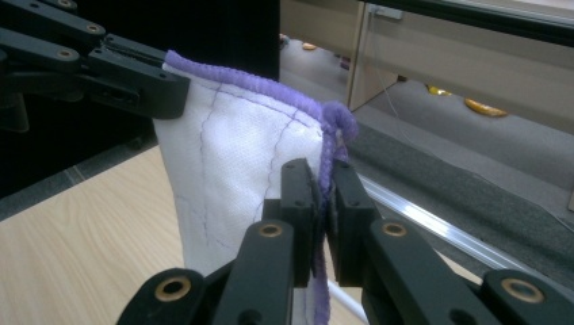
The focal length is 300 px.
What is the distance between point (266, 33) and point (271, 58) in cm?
11.8

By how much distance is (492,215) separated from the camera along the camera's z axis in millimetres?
1238

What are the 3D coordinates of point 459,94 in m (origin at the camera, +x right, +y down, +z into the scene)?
(0.802, -0.316, 1.356)

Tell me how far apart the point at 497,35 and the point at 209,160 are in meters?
1.423

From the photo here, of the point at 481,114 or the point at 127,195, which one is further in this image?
the point at 481,114

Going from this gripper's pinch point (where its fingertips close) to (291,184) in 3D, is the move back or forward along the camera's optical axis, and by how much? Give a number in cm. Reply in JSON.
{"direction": "back", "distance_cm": 2.6}

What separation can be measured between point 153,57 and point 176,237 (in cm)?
36.2

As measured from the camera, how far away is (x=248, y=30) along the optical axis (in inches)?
51.82

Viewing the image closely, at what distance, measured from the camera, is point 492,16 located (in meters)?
0.587

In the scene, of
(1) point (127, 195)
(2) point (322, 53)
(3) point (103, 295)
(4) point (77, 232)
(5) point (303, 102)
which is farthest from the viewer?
(2) point (322, 53)

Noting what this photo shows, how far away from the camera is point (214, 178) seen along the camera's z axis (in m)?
0.127

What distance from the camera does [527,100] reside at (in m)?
1.188

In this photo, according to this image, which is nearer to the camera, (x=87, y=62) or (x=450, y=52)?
(x=87, y=62)

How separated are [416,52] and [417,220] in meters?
0.789

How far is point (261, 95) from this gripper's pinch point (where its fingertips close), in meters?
0.039

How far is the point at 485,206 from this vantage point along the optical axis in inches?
50.16

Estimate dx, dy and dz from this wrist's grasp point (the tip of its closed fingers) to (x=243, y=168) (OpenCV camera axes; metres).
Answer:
(-0.026, -0.004, 0.004)

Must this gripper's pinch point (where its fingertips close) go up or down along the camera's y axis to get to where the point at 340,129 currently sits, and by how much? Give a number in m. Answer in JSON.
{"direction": "up", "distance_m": 0.018}

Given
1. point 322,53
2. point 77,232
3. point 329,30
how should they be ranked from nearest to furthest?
point 77,232, point 329,30, point 322,53

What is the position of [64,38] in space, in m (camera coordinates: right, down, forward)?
(-0.107, -0.060, 0.140)

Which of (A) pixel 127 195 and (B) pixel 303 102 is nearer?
(B) pixel 303 102

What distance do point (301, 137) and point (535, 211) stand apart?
1.579 m

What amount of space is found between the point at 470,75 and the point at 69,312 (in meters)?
1.527

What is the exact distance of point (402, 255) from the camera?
2.36 inches

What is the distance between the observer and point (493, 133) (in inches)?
65.45

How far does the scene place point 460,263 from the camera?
1.083m

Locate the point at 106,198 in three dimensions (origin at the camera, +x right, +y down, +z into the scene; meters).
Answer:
(-0.309, 0.062, 0.502)
